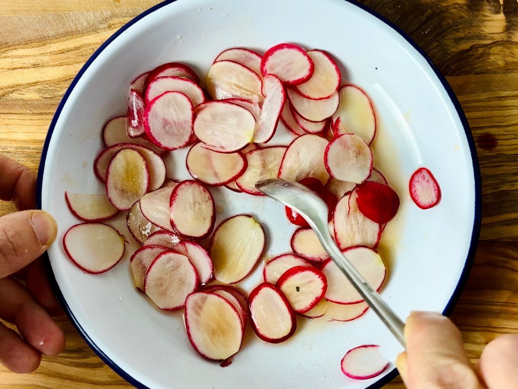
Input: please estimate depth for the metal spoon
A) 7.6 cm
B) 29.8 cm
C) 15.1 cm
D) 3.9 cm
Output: B
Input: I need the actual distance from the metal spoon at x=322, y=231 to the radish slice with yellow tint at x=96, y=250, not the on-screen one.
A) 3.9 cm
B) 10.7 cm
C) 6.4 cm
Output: B
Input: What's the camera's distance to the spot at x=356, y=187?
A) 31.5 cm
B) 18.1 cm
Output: A
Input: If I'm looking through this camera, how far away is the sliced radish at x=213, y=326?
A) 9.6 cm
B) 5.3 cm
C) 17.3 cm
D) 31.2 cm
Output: D
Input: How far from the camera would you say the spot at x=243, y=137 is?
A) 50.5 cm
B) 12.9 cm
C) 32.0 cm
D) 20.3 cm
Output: C
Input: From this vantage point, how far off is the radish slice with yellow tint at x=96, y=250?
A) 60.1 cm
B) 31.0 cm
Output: B
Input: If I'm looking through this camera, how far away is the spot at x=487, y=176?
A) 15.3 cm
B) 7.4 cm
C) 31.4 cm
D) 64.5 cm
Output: C
